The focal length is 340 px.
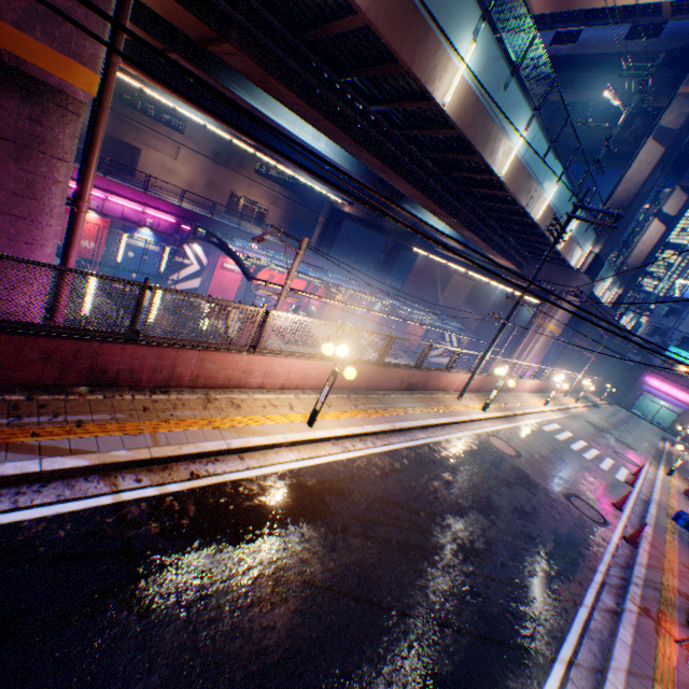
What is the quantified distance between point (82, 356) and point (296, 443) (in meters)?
4.48

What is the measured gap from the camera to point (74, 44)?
536 cm

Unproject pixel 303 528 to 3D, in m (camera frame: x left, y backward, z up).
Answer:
(0.72, -5.99, -3.19)

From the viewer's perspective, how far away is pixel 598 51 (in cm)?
2547

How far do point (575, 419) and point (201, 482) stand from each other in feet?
91.1

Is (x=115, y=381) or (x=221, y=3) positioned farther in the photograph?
(x=221, y=3)

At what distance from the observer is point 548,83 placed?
13.5m

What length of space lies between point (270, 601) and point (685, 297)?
6165 cm

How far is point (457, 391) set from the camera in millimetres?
17281

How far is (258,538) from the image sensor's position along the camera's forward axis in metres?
5.43

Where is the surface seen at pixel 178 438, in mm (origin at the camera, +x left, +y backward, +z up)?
(3048, -6312, -1726)

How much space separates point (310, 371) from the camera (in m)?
9.98

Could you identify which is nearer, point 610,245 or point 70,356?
point 70,356

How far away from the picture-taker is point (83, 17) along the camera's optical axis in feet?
17.3

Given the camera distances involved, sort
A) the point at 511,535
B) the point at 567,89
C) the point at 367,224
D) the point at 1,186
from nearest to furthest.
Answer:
the point at 1,186 → the point at 511,535 → the point at 567,89 → the point at 367,224

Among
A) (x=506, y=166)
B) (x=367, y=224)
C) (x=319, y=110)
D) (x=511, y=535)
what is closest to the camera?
(x=511, y=535)

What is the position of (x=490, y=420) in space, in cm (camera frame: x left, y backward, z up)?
(-684, -1616, -356)

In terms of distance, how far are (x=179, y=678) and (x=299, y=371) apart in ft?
22.0

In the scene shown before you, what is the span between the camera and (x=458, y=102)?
1134 cm

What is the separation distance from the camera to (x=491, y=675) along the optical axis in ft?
16.6

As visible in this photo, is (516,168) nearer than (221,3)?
No

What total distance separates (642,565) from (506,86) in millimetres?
15671

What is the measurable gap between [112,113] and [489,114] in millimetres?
42072
